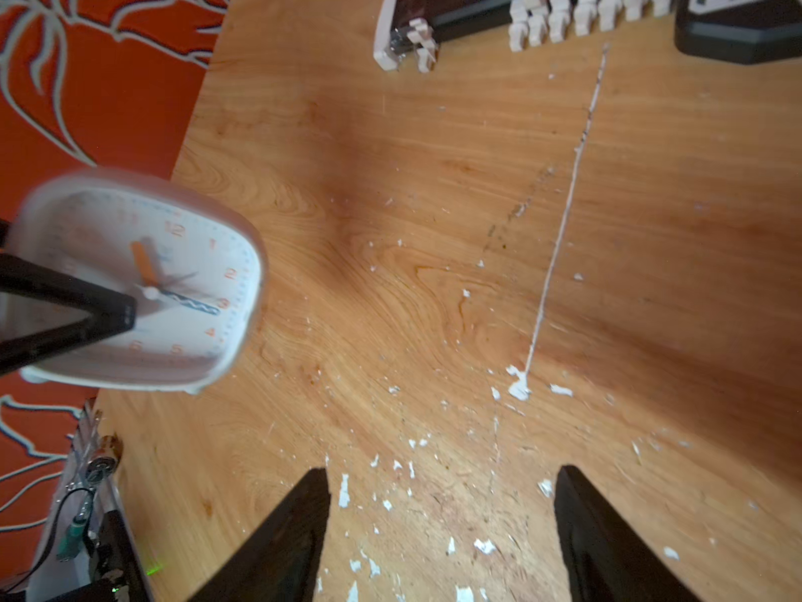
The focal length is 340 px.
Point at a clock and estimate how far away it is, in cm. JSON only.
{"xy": [124, 231], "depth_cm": 17.0}
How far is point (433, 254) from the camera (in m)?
0.22
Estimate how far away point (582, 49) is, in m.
0.19
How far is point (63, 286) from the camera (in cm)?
15.5
